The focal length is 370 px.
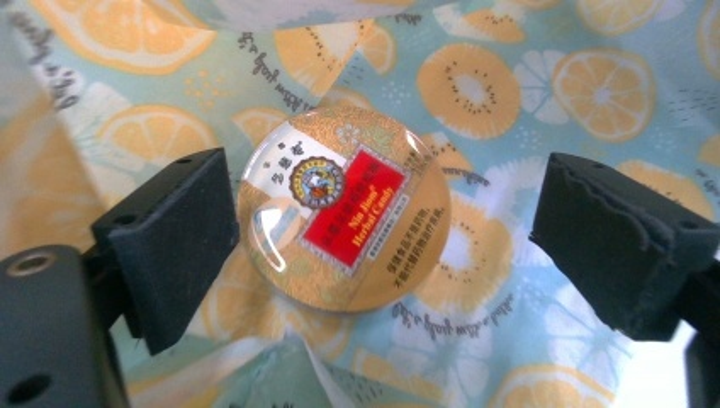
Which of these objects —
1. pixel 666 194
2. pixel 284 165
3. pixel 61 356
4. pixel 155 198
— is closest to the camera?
pixel 61 356

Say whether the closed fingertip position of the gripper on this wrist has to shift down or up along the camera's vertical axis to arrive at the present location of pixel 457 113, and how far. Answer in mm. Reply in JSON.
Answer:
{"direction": "up", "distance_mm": 35}

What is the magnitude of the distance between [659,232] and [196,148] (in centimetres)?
14.3

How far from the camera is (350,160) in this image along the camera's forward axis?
0.126 metres

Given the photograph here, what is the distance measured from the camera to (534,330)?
0.137 metres

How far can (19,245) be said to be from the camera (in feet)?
0.408

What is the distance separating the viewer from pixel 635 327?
0.068m

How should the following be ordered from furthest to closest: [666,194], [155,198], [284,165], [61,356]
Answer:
[666,194], [284,165], [155,198], [61,356]

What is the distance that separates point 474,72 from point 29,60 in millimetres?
184

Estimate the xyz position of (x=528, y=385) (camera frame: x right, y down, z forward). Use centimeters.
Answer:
(6.1, 6.5, 13.1)

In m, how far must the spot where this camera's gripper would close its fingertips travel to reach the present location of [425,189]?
0.025

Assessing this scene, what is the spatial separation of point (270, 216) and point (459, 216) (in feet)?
0.246

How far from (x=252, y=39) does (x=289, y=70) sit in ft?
0.073

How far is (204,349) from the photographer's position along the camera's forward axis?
0.402ft

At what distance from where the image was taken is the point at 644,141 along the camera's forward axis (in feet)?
0.550

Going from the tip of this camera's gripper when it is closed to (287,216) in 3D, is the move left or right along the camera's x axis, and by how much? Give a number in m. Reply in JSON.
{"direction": "left", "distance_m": 0.028}

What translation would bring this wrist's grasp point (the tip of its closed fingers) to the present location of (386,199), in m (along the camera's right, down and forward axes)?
(0.004, 0.003, 0.015)

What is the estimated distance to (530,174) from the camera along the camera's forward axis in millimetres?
157

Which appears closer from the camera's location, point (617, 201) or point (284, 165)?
point (617, 201)

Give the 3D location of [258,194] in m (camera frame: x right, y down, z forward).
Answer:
(-0.032, -0.003, 0.118)

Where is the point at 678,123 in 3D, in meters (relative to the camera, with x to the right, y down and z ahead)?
(0.148, -0.038, 0.170)

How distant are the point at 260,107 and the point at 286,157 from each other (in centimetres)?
4.0

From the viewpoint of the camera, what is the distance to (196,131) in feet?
0.476

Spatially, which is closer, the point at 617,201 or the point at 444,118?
the point at 617,201

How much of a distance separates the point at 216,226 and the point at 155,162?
0.233 ft

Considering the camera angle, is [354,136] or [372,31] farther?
[372,31]

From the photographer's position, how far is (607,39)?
18.2 centimetres
